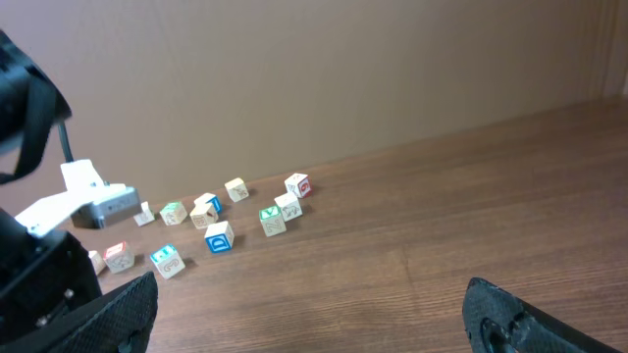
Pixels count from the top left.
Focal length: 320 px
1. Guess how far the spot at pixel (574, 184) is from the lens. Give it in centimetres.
about 38.6 centimeters
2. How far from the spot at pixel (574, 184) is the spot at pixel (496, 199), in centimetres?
about 9.2 centimeters
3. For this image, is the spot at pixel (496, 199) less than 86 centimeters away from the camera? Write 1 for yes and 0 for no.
1
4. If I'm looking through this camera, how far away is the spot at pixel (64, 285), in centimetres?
about 20.4 centimeters
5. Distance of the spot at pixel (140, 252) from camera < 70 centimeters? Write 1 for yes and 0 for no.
1
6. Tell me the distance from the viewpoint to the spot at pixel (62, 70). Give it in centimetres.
about 55.7 centimeters
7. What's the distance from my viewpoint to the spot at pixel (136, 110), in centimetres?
about 59.0 centimeters
